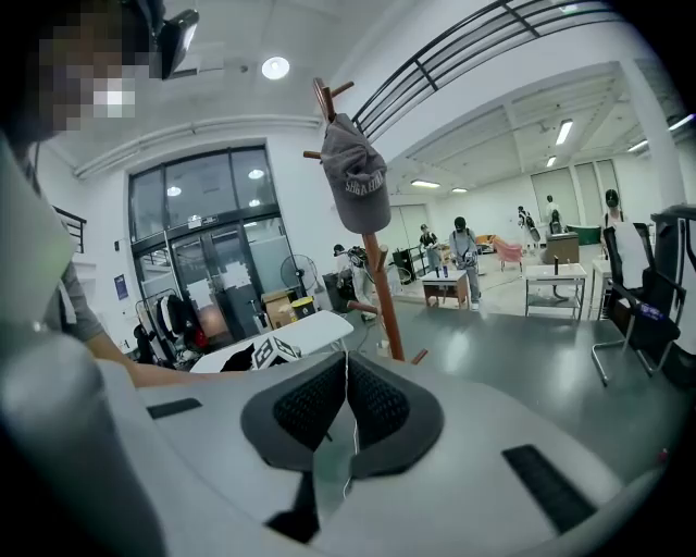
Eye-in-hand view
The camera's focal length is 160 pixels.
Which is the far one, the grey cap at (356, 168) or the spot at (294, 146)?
spot at (294, 146)
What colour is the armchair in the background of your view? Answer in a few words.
Pink
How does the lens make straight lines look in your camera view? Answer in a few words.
Curved, like a fisheye view
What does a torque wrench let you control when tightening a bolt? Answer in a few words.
How tightly it is turned
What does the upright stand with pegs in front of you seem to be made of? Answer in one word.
Wood
